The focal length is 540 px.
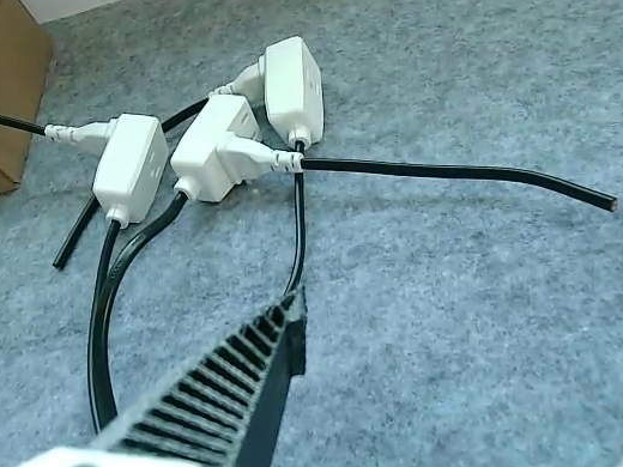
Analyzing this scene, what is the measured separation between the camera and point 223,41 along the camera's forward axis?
0.339 metres

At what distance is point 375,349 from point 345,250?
46mm

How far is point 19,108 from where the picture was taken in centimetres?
32.9

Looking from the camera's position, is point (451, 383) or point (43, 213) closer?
point (451, 383)

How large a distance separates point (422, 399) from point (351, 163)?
0.101 meters

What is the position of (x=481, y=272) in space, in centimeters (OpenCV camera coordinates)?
(6.3, 1.5, 20.1)

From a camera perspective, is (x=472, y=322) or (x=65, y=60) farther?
(x=65, y=60)

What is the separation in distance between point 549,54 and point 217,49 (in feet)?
0.628

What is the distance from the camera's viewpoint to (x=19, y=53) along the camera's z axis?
0.345 metres

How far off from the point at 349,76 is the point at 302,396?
0.172 metres

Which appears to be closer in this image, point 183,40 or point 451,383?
point 451,383

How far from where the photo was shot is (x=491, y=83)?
0.255 meters

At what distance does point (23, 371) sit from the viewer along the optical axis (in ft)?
0.766

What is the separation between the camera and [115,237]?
25.2 cm

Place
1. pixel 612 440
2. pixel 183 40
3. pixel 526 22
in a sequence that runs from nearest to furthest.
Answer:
pixel 612 440, pixel 526 22, pixel 183 40

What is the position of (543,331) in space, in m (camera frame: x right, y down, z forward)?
(0.079, 0.033, 0.182)

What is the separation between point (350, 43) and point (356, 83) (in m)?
0.035

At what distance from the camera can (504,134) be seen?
0.772 ft

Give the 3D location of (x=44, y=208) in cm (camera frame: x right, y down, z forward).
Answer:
(-14.1, -1.3, 29.2)

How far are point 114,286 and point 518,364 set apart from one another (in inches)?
5.86

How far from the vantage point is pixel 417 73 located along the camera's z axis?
273 millimetres

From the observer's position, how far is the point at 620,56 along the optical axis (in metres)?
0.243

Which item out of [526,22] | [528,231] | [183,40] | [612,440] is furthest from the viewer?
[183,40]
